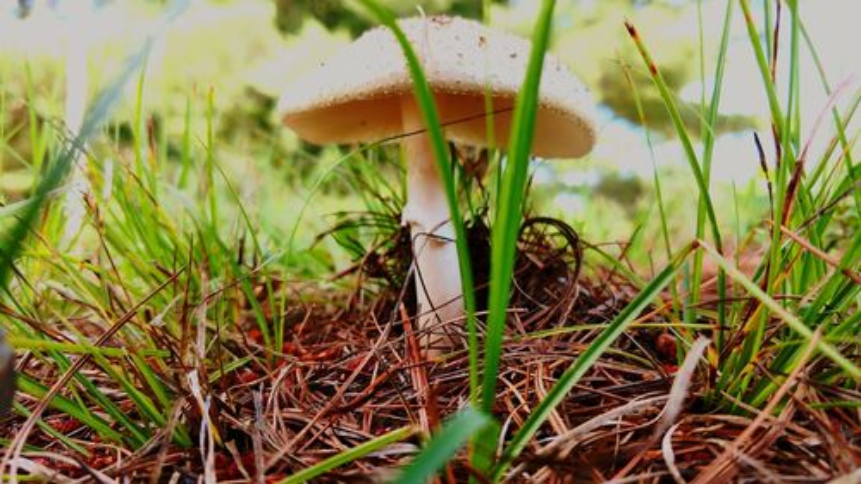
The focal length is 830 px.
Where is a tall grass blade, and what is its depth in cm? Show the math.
Position in the image: (348, 455)
Edges: (281, 483), (414, 429)
Span in pixels = √((414 - 281)² + (483 - 429)²) = 144 px
True span ≈ 3.6 cm
Distance from the camera = focal length · true span / span in pixels = 830 · 3.6 / 144 = 20.8 cm
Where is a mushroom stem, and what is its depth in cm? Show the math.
Position in the image: (429, 236)
Edges: (408, 95), (443, 350)
Span in pixels = √((443 - 408)² + (350 - 95)²) = 257 px
True span ≈ 10.9 cm
Distance from the camera = focal length · true span / span in pixels = 830 · 10.9 / 257 = 35.2 cm
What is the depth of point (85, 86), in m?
0.417
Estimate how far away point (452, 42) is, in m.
0.309
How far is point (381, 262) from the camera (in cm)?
37.6
